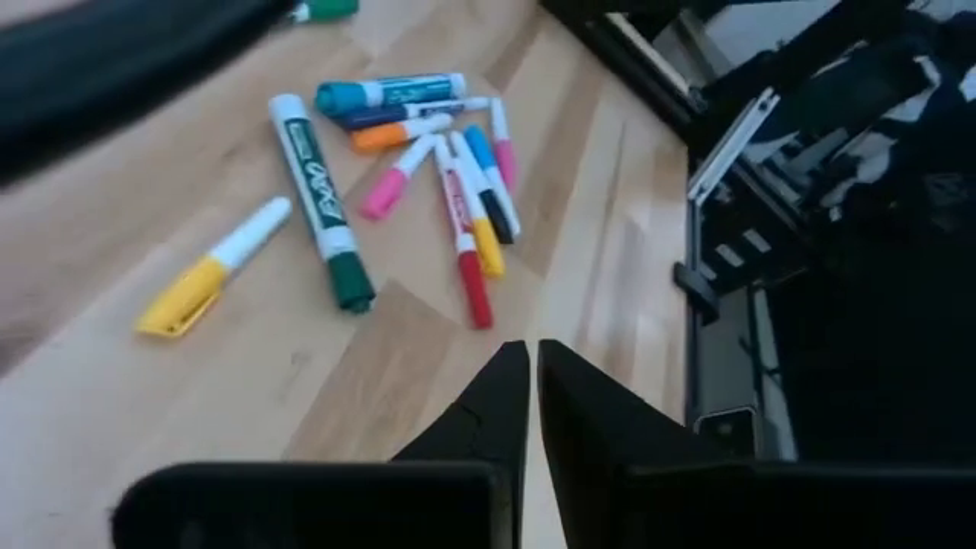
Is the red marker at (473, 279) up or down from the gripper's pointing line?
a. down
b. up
a

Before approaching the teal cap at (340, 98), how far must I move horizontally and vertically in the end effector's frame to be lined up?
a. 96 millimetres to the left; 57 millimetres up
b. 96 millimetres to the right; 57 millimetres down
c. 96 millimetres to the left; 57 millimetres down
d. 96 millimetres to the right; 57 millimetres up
a

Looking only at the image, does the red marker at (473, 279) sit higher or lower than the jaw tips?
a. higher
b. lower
a

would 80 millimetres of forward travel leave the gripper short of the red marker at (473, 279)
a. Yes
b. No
a

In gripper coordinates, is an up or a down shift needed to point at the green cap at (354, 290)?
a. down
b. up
a

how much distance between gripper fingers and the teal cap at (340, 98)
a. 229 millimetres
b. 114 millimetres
a

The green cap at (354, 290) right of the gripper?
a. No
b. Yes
a

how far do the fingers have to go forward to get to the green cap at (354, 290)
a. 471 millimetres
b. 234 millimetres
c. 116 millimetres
c

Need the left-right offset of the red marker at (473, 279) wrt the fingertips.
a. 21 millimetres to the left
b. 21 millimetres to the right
a

